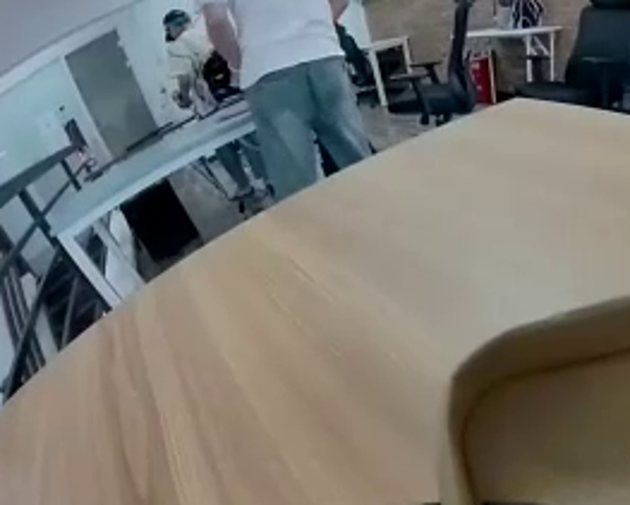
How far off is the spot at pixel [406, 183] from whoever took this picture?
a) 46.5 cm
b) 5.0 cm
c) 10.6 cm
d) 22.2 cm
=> a) 46.5 cm
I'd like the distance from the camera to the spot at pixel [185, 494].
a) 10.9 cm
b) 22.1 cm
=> b) 22.1 cm
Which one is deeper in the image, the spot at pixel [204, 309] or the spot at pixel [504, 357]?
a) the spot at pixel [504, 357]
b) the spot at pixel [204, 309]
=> b) the spot at pixel [204, 309]
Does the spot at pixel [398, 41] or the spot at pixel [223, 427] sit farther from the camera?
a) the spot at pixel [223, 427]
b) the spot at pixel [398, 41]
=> b) the spot at pixel [398, 41]
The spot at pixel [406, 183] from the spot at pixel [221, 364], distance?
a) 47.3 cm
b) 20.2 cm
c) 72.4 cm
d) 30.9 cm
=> d) 30.9 cm
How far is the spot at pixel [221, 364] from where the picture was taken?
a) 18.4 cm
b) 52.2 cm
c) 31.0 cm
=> c) 31.0 cm
